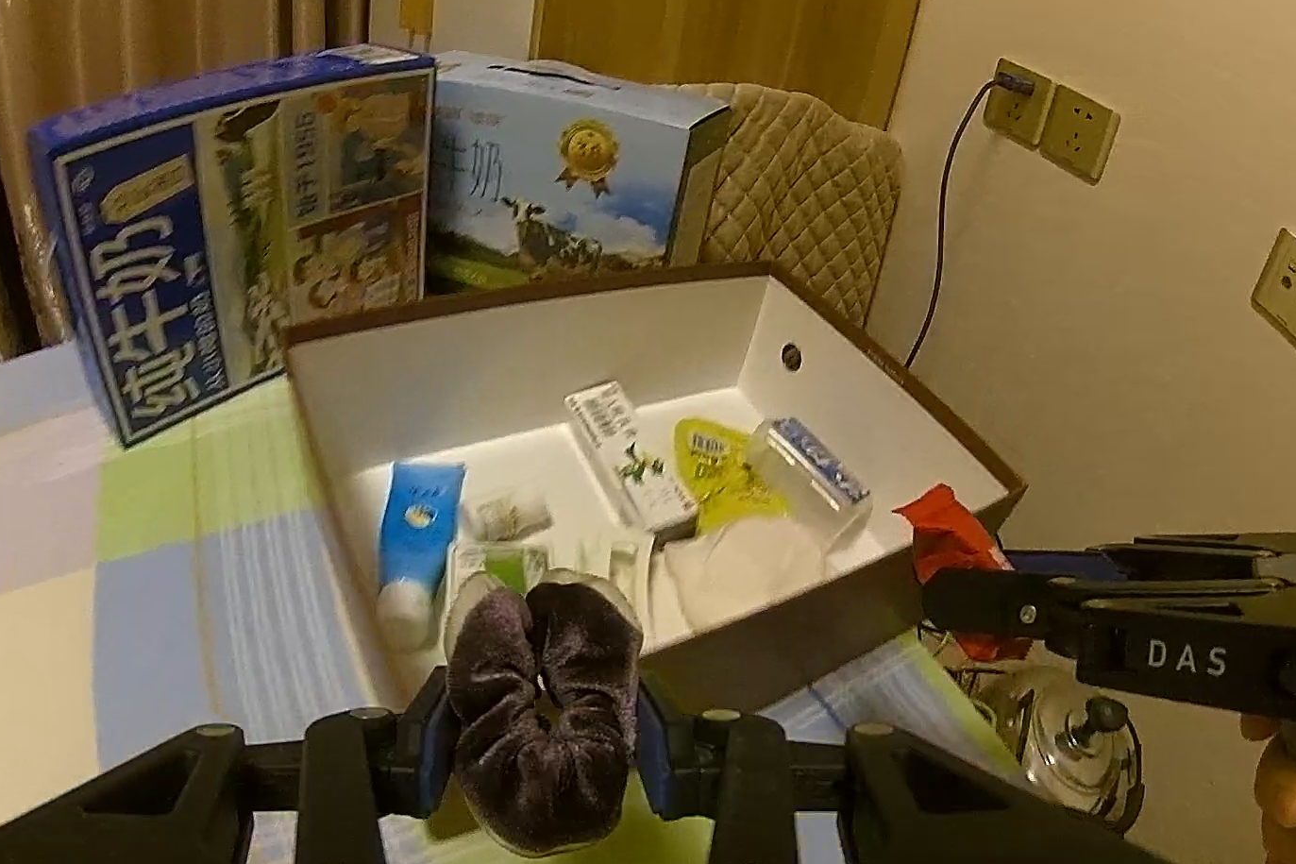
The yellow packet at x=725, y=486 and the dark scrunchie at x=542, y=780 sit about 34.6 centimetres from each other.
Measured from the camera, the farther of the dark scrunchie at x=542, y=780 and the yellow packet at x=725, y=486 is the yellow packet.
The physical width of the dark scrunchie at x=542, y=780 comes out to 3.3 centimetres.
